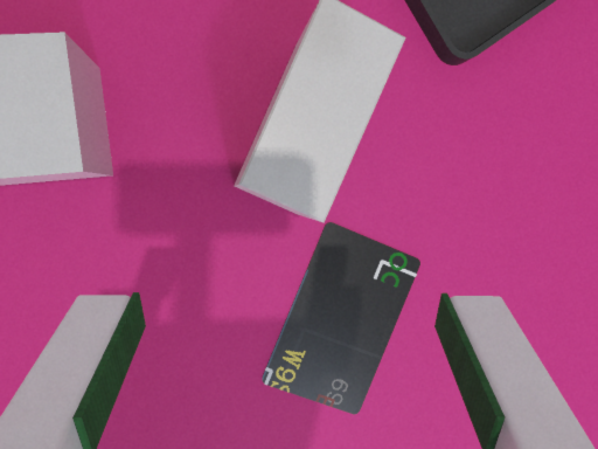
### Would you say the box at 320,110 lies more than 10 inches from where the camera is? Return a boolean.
False

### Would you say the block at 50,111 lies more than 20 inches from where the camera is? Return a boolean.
False

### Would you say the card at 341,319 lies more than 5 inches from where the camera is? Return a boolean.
True

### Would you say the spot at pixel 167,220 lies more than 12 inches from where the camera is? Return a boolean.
False

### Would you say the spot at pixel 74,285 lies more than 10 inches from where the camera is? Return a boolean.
False

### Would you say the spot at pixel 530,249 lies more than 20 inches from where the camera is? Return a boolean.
False

